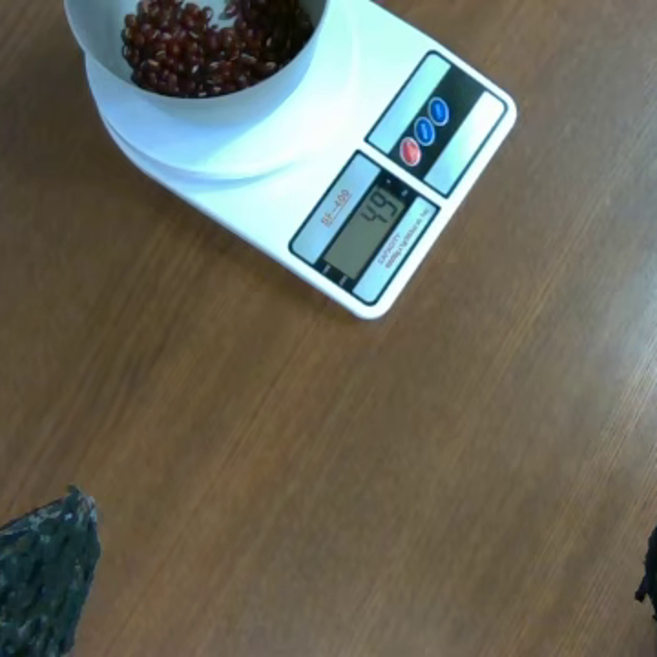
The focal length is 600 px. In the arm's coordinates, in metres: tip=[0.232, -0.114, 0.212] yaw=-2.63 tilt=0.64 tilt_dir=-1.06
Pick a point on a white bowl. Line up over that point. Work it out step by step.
White bowl: pixel (249, 108)
Going straight down, the gripper lands at: (380, 468)
Gap right in the picture: about -0.064 m
Gap up in the picture: about 0.166 m
Picture right, in the arm's axes = (cos(yaw), sin(yaw)) = (cos(-2.63), sin(-2.63)) = (-0.872, -0.490)
Picture up, in the arm's axes = (-sin(yaw), cos(yaw)) = (0.490, -0.872)
Move = gap right * picture right + gap up * picture up = -0.064 * (-0.872, -0.490) + 0.166 * (0.490, -0.872) = (0.137, -0.113) m
Target = tip + move = (0.232, -0.114) + (0.137, -0.113) = (0.369, -0.227) m
Length of the move = sqrt(0.137^2 + (-0.113)^2) = 0.178 m
Lined up to begin with (within 0.02 m)? 0.178 >= 0.02, so no
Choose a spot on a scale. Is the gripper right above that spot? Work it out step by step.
Scale: pixel (334, 179)
Going straight down, the gripper lands at: (380, 468)
Gap right in the picture: about -0.026 m
Gap up in the picture: about 0.151 m
Picture right, in the arm's axes = (cos(yaw), sin(yaw)) = (cos(-2.63), sin(-2.63)) = (-0.872, -0.490)
Picture up, in the arm's axes = (-sin(yaw), cos(yaw)) = (0.490, -0.872)
Move = gap right * picture right + gap up * picture up = -0.026 * (-0.872, -0.490) + 0.151 * (0.490, -0.872) = (0.097, -0.119) m
Target = tip + move = (0.232, -0.114) + (0.097, -0.119) = (0.329, -0.233) m
Length of the move = sqrt(0.097^2 + (-0.119)^2) = 0.154 m
Lined up (within 0.02 m)? 0.154 >= 0.02, so no
